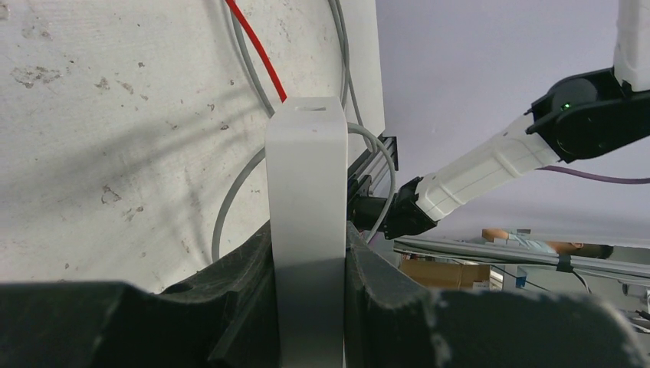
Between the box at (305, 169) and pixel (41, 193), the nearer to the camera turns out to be the box at (305, 169).
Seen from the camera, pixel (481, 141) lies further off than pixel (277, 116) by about 65.6 centimeters.
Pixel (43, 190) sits 18.8 centimeters from the camera.
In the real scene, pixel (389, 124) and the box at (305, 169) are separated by 77.2 centimeters, point to point.
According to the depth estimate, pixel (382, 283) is 7.7 centimeters from the camera.
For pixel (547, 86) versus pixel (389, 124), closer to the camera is pixel (547, 86).
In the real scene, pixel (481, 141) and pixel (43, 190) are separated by 77.9 centimeters, point to point.
